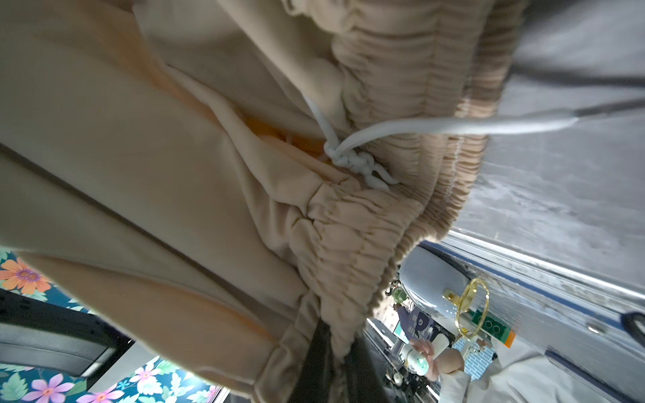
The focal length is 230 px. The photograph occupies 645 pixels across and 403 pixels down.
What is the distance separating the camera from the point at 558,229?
0.353ft

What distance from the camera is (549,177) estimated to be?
0.084m

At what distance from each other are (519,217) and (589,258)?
1.41 inches

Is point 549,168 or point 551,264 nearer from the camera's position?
point 549,168

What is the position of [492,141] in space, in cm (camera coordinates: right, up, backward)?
(5.8, 1.9, -8.5)

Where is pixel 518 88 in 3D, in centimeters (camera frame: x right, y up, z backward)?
(4.9, 2.7, -6.0)

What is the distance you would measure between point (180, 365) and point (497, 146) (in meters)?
0.165

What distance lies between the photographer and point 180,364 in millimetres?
106

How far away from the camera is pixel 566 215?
3.79 inches

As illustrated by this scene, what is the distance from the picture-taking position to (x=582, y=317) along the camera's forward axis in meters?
0.170

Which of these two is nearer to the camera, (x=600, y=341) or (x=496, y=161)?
(x=496, y=161)

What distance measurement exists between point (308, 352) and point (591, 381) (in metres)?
0.531

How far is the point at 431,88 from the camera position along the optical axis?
61 millimetres

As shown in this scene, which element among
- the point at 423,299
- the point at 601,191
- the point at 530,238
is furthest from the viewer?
the point at 423,299

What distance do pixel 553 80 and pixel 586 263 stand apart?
117 mm

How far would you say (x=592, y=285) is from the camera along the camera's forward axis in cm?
13.1

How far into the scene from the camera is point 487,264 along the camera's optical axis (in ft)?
0.696

